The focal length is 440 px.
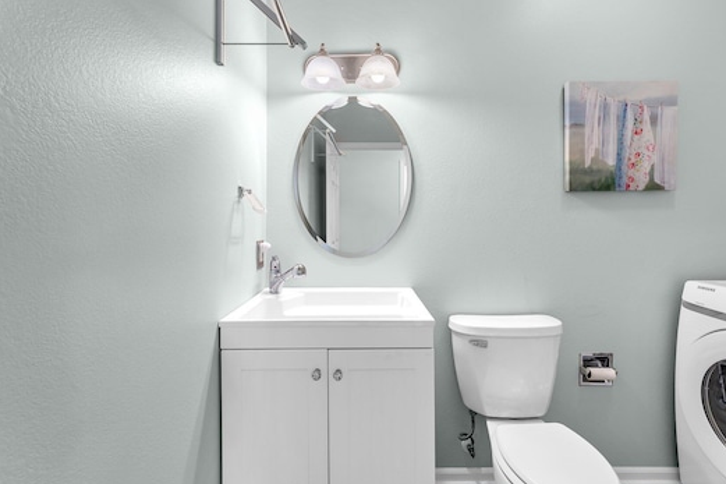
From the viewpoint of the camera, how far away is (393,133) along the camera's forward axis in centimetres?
196

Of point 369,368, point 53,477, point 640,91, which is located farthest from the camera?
point 640,91

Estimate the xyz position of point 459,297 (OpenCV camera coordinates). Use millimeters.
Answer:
(432, 247, 1965)

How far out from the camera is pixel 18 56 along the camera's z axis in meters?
0.62

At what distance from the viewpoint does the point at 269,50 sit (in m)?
1.99

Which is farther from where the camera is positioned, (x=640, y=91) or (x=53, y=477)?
(x=640, y=91)

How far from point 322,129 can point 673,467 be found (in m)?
2.17

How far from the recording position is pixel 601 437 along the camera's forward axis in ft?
6.41

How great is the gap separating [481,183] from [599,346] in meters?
0.90

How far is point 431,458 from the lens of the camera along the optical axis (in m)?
1.40

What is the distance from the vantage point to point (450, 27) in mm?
1926

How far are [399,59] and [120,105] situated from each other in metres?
1.38

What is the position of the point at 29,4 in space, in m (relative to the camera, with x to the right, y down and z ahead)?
(-0.48, -0.34, 0.63)

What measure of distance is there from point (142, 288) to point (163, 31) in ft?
1.97

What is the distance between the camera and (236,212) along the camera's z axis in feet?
5.24

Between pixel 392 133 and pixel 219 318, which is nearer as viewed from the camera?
pixel 219 318

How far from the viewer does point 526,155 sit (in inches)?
76.1

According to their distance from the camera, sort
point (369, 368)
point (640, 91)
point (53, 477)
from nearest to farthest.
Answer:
point (53, 477), point (369, 368), point (640, 91)

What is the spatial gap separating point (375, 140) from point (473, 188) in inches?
19.3

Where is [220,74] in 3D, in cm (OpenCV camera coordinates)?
(-46, -54, 142)

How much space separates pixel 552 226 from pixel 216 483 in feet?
5.32

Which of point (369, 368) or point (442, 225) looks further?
point (442, 225)

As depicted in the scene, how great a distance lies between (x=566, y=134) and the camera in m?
1.89
